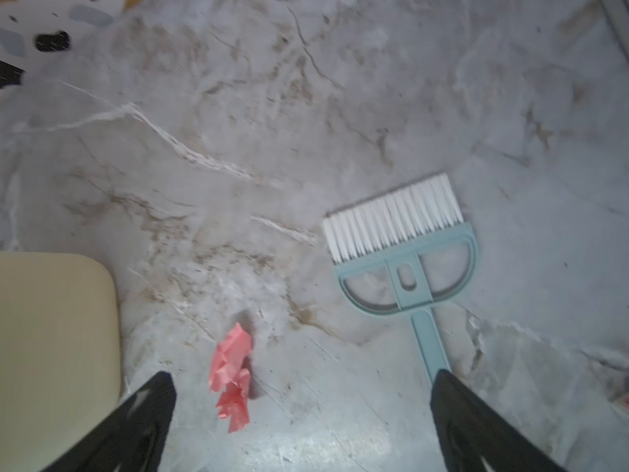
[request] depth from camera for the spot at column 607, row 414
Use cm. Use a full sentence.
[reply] The z-distance from the camera to the spot at column 607, row 414 is 18.2 cm.
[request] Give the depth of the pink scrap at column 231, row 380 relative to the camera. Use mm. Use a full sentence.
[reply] The pink scrap at column 231, row 380 appears at a camera distance of 233 mm.
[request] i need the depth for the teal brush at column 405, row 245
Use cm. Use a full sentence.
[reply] Looking through the camera, the teal brush at column 405, row 245 is about 21.6 cm away.
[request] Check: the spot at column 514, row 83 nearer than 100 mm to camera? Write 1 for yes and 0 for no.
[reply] 0
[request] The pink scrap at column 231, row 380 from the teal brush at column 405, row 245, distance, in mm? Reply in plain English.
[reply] Straight-line distance, the pink scrap at column 231, row 380 to the teal brush at column 405, row 245: 186 mm.
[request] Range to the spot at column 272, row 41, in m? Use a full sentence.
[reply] From the viewpoint of this photo, the spot at column 272, row 41 is 0.256 m away.
